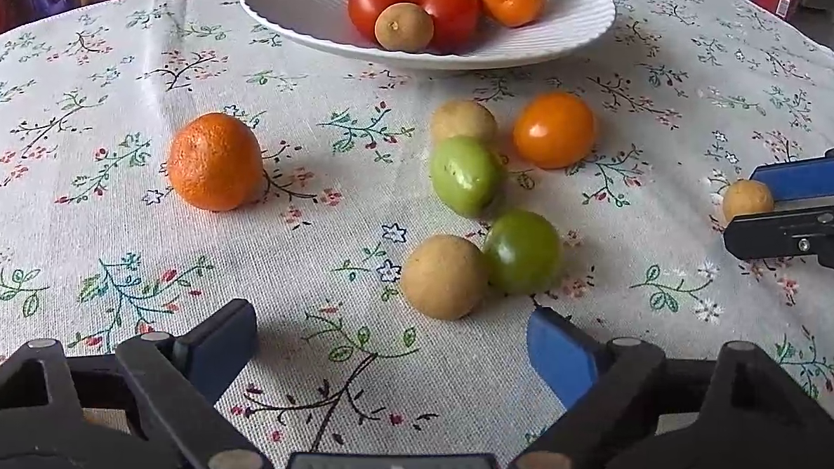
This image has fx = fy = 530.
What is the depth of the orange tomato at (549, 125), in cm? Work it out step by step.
True span ~ 3.2 cm
Opposite edges: (530, 103), (580, 160)
Span in the image = sqrt((580 - 530)**2 + (160 - 103)**2) = 76 px
Depth = focal length * true span / span in the image = 530 * 3.2 / 76 = 22.3 cm
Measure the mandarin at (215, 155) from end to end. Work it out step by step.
True span ~ 3.6 cm
Opposite edges: (215, 112), (215, 210)
Span in the image = 210 - 112 = 98 px
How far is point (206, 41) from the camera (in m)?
0.30
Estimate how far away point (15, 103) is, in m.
0.25
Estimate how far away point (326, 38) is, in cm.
25.9
